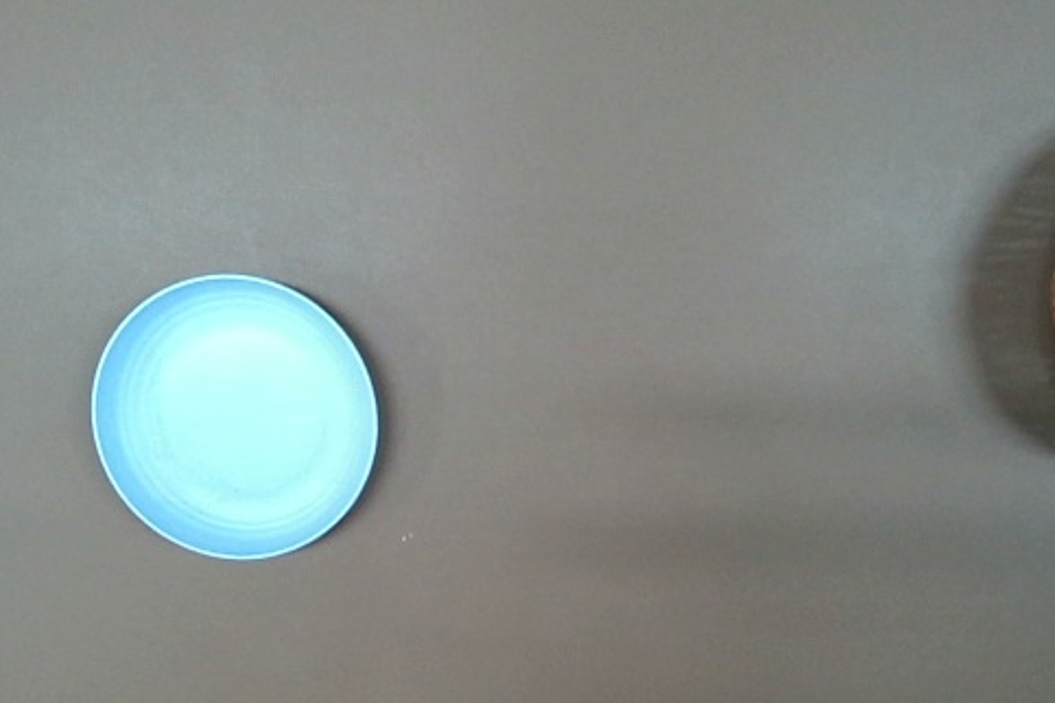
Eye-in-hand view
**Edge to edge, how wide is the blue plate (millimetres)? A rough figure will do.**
199

